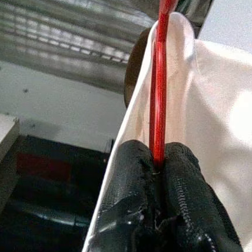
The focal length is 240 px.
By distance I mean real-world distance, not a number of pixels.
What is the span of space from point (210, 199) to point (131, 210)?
2.2cm

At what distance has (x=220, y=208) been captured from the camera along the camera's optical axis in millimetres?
61

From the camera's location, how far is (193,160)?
0.268 ft

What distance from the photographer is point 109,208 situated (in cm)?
6.1

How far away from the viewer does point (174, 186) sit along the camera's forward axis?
67 mm

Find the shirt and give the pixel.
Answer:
[223,125]

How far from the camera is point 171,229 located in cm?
5.9

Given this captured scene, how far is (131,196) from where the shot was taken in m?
0.06

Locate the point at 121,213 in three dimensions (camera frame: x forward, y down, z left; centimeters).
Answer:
(5.8, 2.1, 0.1)

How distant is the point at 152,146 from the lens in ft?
0.28

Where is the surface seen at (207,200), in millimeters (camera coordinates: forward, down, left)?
(62, 20, -22)

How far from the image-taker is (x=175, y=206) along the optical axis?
6.1 cm
